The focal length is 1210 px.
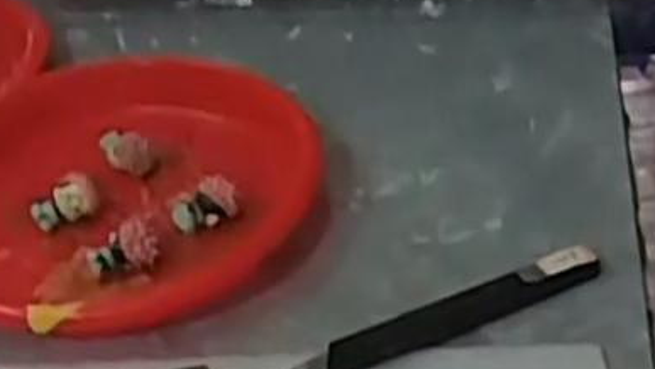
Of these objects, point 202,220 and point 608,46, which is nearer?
point 202,220

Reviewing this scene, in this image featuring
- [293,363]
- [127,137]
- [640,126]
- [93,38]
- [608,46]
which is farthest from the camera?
[640,126]

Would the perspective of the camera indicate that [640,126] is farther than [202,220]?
Yes

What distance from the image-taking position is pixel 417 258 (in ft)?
1.65

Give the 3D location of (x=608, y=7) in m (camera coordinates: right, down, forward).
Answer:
(0.155, -0.098, 0.659)

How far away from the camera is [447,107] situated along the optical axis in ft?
2.28

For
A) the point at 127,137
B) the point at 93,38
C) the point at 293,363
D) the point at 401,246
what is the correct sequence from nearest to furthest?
the point at 293,363
the point at 401,246
the point at 127,137
the point at 93,38

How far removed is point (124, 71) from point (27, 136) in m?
0.07

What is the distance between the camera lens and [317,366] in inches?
17.70

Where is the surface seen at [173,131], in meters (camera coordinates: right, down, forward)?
(-0.073, -0.025, 0.588)

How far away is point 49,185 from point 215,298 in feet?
0.32

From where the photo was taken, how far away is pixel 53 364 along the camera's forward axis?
475 millimetres

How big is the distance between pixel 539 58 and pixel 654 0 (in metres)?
0.08

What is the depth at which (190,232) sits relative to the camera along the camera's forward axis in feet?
1.71

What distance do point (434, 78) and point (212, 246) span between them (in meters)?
0.22

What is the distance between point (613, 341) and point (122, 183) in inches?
9.21

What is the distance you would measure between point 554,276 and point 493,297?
1.08 inches

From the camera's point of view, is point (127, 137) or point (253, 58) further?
point (253, 58)

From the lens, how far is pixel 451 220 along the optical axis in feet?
2.45

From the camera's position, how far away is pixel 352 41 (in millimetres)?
687

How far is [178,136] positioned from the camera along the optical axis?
0.58 meters

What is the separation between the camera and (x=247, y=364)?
458 mm

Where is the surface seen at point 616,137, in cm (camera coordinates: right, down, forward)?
(13.8, -2.2, 57.0)
